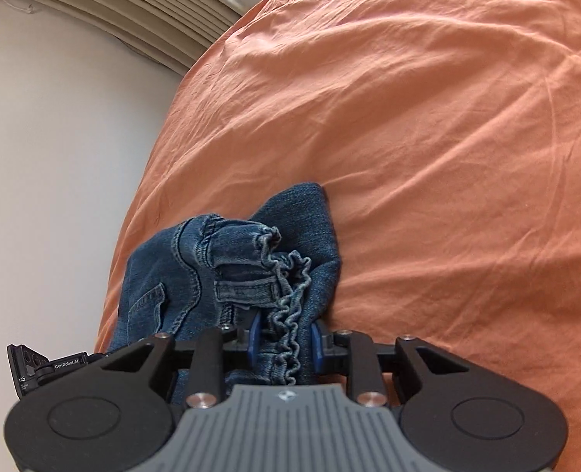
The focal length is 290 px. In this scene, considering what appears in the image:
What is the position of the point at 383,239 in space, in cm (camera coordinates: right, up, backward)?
(4.4, -0.2, -13.2)

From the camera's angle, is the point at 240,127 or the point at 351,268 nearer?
the point at 351,268

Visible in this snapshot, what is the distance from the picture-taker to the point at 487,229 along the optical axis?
9.8 cm

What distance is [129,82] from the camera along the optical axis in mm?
1159

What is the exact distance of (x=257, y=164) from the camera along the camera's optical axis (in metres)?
0.243

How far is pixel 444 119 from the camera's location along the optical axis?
12.9 cm

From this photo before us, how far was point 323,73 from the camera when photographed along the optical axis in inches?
9.08

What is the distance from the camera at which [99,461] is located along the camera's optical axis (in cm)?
3.0

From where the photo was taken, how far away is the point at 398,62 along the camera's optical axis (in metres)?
0.165

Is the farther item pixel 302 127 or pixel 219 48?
pixel 219 48

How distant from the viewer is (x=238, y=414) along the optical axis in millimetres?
49

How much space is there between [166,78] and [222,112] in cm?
137.0

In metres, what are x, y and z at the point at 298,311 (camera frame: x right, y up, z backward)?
(0.003, -0.033, -0.124)

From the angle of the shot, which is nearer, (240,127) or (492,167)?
(492,167)

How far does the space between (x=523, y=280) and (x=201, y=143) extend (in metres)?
0.358

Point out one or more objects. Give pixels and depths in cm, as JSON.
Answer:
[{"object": "white wall", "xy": [60, 162], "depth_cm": 84.5}, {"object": "orange sheet", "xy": [446, 181], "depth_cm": 11.8}, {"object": "pants", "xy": [199, 266], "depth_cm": 16.1}]

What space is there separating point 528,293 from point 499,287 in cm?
1.3

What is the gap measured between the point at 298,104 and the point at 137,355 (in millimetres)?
218
